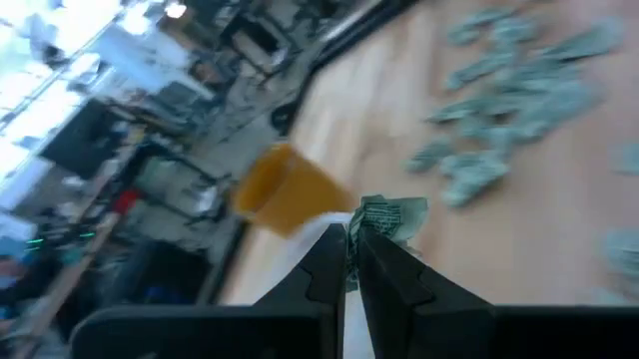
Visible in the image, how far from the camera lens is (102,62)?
3.467 m

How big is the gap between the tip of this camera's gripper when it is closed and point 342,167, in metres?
0.336

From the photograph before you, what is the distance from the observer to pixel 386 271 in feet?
0.234

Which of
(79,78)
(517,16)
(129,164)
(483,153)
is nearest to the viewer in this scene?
(483,153)

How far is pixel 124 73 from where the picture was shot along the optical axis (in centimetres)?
354.9

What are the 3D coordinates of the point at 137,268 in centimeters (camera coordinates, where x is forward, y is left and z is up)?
(238.4, 137.5, -64.2)

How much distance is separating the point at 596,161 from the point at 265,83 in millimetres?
4122

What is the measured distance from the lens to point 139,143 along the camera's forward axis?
3.018m

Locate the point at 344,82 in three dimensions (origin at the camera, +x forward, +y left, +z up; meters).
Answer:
(0.598, -0.041, 0.185)

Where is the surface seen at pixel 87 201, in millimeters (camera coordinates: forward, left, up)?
(2839, 2084, -173)

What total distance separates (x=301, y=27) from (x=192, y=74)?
1.399 metres

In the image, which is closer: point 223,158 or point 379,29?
point 379,29

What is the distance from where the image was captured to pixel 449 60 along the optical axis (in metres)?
0.397

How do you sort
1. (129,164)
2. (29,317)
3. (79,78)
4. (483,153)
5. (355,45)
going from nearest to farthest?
(483,153) < (355,45) < (29,317) < (129,164) < (79,78)

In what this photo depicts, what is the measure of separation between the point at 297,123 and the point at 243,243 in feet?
0.877

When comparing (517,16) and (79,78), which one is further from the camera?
(79,78)

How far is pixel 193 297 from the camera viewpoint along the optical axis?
100.21 inches

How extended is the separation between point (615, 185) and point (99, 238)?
10.510ft

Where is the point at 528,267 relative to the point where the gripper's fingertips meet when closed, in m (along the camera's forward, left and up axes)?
(0.098, -0.123, -0.036)

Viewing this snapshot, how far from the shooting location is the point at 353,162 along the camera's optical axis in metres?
0.430

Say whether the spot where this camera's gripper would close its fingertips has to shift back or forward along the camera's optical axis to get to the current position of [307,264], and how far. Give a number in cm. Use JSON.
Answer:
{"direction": "back", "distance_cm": 3.4}

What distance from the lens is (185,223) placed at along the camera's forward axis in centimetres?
344.7

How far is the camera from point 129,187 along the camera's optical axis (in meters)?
2.951

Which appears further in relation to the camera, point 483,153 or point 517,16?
point 517,16

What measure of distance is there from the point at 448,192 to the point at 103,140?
329.4 cm

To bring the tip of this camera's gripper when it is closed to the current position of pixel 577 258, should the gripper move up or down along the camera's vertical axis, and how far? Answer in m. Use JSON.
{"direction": "down", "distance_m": 0.026}

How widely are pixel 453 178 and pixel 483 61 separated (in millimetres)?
146
